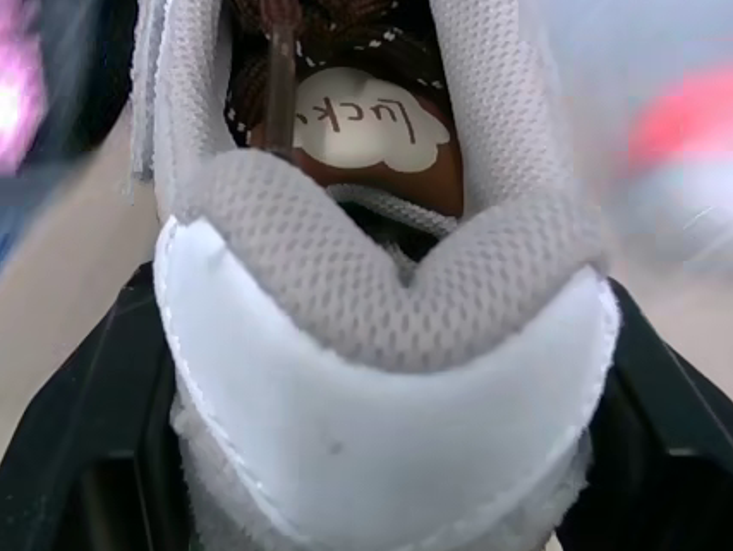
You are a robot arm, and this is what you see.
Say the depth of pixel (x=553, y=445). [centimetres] 6.5 centimetres or so.
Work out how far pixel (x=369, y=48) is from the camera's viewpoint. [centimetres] That's 9.7 centimetres.
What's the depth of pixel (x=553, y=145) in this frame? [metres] It's 0.077 metres away.
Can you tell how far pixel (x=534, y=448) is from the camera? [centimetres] The depth is 6.3 centimetres.
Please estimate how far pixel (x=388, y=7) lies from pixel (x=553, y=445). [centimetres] 6.3 centimetres
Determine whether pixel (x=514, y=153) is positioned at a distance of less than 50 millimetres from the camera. No
